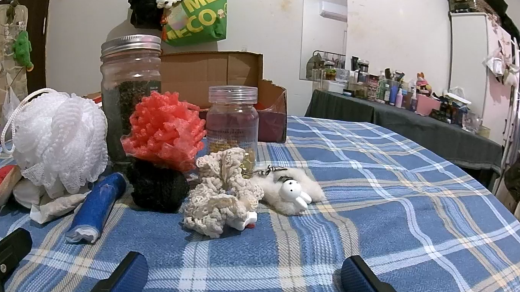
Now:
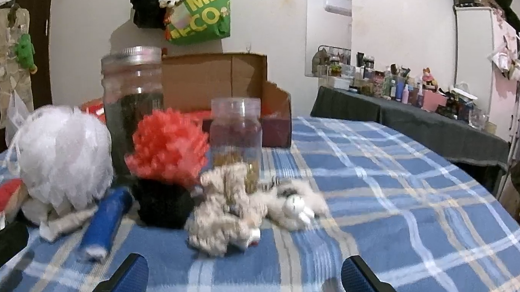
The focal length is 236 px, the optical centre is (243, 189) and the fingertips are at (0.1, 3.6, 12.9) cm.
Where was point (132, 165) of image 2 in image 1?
[128, 147]
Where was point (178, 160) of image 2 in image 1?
[175, 140]
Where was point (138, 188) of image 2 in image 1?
[133, 170]
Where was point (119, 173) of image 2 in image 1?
[113, 160]
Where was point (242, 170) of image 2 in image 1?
[238, 154]
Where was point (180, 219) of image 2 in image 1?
[174, 204]
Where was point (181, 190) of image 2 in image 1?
[177, 173]
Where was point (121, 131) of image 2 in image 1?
[118, 117]
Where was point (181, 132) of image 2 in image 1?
[178, 113]
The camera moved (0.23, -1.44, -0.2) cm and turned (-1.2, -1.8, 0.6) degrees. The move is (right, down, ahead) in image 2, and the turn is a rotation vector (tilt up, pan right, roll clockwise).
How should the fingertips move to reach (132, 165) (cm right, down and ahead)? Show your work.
Match in image 1: (128, 147)
Lens distortion: too large to triangulate
Estimated depth ≈ 14.7 cm
Right of the camera ≈ -7.5 cm
Down from the camera ≈ -1.6 cm
Offset = (right, down, depth) - fingertips = (-7.5, -1.6, 14.7) - (0.1, 3.6, 12.9) = (-7.6, -5.2, 1.8) cm
Between the fingers? no
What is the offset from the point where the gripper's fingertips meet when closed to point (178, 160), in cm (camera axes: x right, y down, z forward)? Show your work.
Match in image 1: (175, 140)
Lens distortion: small
Without the rotation = (175, 140) rotated by (1.2, 1.8, -0.6) degrees = (182, 136)
Parallax in y = 136 - 160 = -24 px
Pixels from centre = 136 - 189 = -53 px
Depth = (focal length * move down - pixels from centre * move ahead) / parallax = (236 * (-1.44) - (-53) * (-0.2)) / (-24) = (-339.84 - 10.6) / (-24) = -350.44 / (-24) = 14.6 cm
Right of the camera ≈ -4.2 cm
Down from the camera ≈ -1.9 cm
Offset = (right, down, depth) - fingertips = (-4.2, -1.9, 14.6) - (0.1, 3.6, 12.9) = (-4.3, -5.5, 1.7) cm
Between the fingers? no
